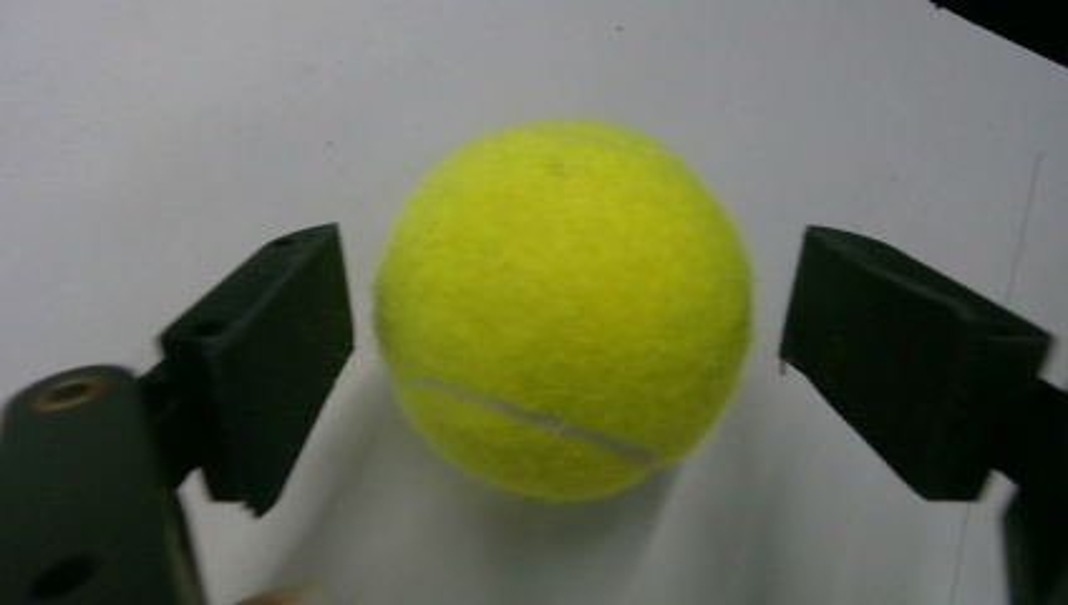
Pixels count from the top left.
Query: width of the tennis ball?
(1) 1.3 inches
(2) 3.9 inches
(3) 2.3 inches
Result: (3)
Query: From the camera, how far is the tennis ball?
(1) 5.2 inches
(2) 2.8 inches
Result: (2)
